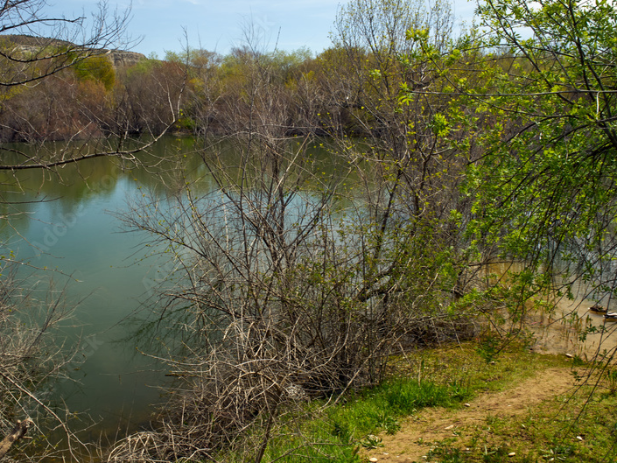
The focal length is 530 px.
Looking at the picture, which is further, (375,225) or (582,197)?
(375,225)

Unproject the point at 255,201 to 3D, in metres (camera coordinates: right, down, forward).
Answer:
(-0.79, -0.43, 7.77)

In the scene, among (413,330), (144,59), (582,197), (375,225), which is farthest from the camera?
(144,59)

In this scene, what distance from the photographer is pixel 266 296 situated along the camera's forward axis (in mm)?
7324

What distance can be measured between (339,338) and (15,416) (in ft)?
15.5

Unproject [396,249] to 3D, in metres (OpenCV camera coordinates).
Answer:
(1.16, 0.24, 7.23)

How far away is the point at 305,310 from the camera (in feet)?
23.6

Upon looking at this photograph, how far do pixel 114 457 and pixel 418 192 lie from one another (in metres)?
5.10

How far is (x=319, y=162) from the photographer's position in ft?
28.8

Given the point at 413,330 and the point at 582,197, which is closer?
the point at 582,197

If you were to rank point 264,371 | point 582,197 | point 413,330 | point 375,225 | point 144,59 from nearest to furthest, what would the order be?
point 582,197 < point 264,371 < point 375,225 < point 413,330 < point 144,59

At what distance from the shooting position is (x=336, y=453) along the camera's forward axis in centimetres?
501

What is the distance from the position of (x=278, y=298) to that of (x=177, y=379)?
2394mm

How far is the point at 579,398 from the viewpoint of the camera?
6.18 m

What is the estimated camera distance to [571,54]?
13.1ft

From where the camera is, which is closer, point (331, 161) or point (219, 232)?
point (219, 232)

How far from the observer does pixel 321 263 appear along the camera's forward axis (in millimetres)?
7740

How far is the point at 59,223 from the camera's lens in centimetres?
1331

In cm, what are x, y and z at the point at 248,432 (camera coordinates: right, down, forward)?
(-70, 236, 617)

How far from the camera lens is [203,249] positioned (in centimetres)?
818

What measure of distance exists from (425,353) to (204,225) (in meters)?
4.04

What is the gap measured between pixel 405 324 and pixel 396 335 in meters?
0.24

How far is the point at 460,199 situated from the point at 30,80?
6.52 meters
